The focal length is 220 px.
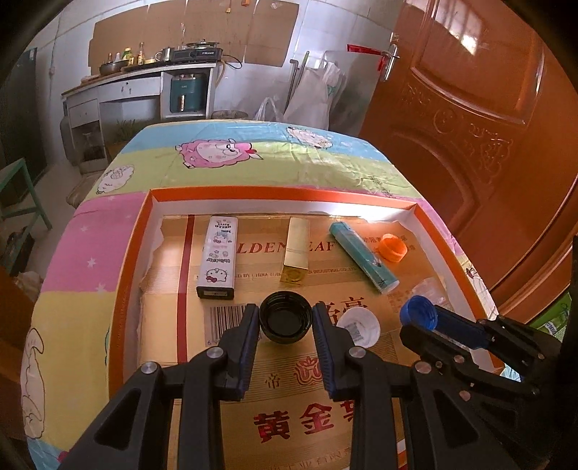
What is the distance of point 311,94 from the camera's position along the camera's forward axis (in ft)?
3.486

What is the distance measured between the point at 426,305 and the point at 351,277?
6.8 centimetres

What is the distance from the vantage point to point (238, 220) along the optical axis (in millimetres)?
199

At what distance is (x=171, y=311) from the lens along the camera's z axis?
12.9cm

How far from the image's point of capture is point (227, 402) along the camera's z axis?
0.104m

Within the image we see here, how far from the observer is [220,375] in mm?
70

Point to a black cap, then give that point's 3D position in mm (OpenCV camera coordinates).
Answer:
(285, 319), at (-1, 39, 125)

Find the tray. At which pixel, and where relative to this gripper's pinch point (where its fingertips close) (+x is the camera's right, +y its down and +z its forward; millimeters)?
(130,253), offset (-106, -34, -6)

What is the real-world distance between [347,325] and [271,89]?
1939mm

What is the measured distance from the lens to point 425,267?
21.0cm

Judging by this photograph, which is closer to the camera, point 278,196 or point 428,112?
point 278,196

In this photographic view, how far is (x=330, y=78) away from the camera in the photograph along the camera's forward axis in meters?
0.964

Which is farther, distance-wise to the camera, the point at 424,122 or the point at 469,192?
the point at 424,122

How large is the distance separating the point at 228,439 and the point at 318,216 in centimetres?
21.0

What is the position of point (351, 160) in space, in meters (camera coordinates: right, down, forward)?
(0.119, -0.169, 0.370)

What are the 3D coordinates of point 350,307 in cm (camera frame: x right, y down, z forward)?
(4.8, 4.2, 16.0)

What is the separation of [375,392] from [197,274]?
13.6 cm

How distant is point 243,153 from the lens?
303 mm

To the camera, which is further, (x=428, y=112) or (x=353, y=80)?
(x=353, y=80)
